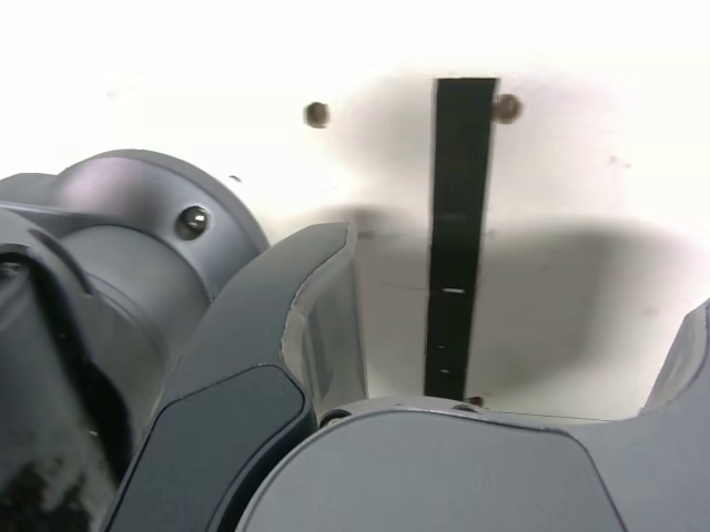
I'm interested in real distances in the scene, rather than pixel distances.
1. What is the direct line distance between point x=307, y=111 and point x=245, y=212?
4.7 cm.
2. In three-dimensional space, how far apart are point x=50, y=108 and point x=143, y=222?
6.0 cm.
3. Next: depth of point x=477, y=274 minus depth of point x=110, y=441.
5.0 cm.
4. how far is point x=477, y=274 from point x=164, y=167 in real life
12.7 cm.
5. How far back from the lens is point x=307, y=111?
15.2 cm.
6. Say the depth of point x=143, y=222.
15.8 cm.
